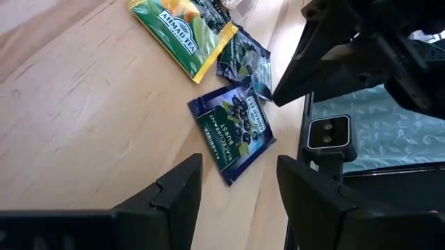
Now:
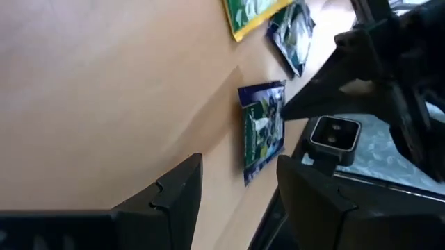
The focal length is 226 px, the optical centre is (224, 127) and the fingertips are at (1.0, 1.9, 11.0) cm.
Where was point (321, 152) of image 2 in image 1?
[322, 155]
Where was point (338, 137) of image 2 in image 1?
[332, 135]
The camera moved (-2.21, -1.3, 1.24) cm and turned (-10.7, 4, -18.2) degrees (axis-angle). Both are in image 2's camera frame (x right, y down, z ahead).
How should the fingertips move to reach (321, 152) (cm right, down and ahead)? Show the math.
In image 1: (322, 155)
Lens distortion: small
Without the rotation = (322, 155) rotated by (10.7, -4, 18.2) degrees = (296, 139)
Parallax in x = 296 − 321 = -25 px
Pixels from centre = 296 − 224 = 72 px
Depth = (focal length × move right − pixels from centre × move ahead) / parallax = (226 × (-2.21) − 72 × 1.24) / (-25) = (-499.46 − 89.28) / (-25) = -588.74 / (-25) = 23.5 cm
Right of the camera ≈ 10.2 cm
Down from the camera ≈ 2.7 cm
From the fingertips = (right, down, depth) − fingertips = (10.2, 2.7, 23.5) − (1.0, 1.9, 11.0) = (9.2, 0.8, 12.5) cm
Between the fingers? no
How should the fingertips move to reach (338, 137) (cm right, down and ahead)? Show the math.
In image 1: (332, 135)
Lens distortion: small
Without the rotation = (332, 135) rotated by (10.7, -4, 18.2) degrees = (312, 124)
Parallax in x = 312 − 338 = -26 px
Pixels from centre = 312 − 224 = 88 px
Depth = (focal length × move right − pixels from centre × move ahead) / parallax = (226 × (-2.21) − 88 × 1.24) / (-26) = (-499.46 − 109.12) / (-26) = -608.58 / (-26) = 23.4 cm
Right of the camera = (x − centre x) × depth / focal length = (338 − 224) × 23.4 / 226 = 11.8 cm
Down from the camera = (y − centre y) × depth / focal length = (137 − 127) × 23.4 / 226 = 1.0 cm
From the fingertips = (right, down, depth) − fingertips = (11.8, 1.0, 23.4) − (1.0, 1.9, 11.0) = (10.8, -0.9, 12.4) cm
Between the fingers? no
